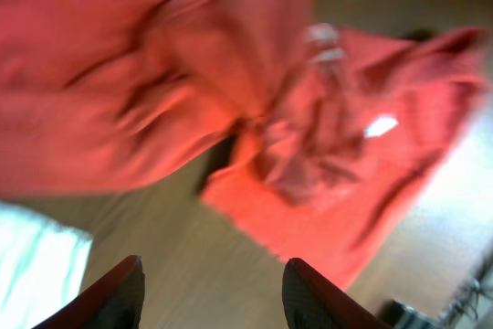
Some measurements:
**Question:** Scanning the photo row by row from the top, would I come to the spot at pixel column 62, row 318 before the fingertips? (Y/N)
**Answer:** N.

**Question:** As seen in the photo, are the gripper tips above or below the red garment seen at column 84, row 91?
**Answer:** Below.

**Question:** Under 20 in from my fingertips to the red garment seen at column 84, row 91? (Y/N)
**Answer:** Y.

